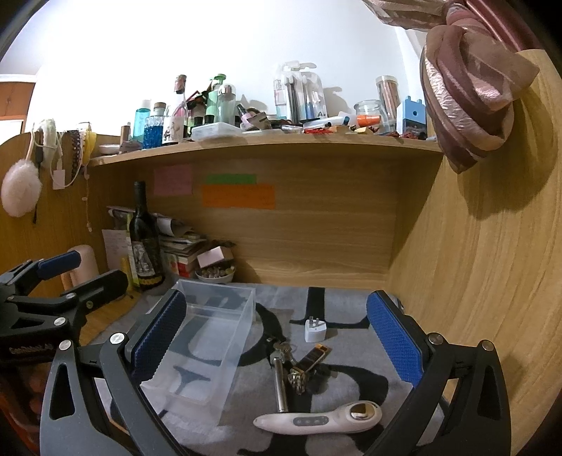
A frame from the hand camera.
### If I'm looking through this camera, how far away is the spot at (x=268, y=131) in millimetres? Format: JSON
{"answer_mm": 301}

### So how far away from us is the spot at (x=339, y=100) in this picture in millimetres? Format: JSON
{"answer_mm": 458}

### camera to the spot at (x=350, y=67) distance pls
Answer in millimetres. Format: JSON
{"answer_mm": 425}

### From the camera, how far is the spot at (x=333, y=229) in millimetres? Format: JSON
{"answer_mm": 523}

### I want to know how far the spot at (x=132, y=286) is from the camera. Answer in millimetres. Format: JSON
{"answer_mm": 483}

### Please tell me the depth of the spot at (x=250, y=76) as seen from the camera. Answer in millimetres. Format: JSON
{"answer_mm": 477}

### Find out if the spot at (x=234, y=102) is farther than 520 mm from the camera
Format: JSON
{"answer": false}

